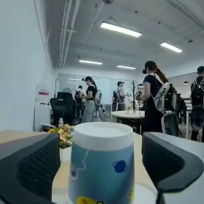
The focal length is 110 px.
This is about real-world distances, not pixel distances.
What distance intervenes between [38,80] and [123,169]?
2.52 m

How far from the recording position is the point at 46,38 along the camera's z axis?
91.56 inches

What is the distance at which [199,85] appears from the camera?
168.6cm

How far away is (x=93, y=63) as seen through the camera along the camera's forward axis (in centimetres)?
500.9

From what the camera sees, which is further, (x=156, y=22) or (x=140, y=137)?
(x=156, y=22)

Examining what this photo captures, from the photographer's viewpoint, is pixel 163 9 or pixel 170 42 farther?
pixel 170 42

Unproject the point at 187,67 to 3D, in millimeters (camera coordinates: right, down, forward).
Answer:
(3923, -1405, 4194)

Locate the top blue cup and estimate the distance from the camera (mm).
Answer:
(102, 173), 76 mm

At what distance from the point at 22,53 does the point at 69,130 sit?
3.758 feet

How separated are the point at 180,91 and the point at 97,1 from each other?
16.709ft

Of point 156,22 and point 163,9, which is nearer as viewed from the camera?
point 163,9

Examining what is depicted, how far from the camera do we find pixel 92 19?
301.4 centimetres

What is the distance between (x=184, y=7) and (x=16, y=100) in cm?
415.0

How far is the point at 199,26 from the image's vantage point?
2.56m

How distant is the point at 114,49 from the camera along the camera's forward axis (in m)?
4.92

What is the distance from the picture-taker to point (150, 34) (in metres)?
3.69

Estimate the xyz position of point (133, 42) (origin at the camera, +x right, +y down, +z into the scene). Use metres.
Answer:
(1.394, -2.553, 4.292)

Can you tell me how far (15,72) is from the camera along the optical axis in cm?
92.4
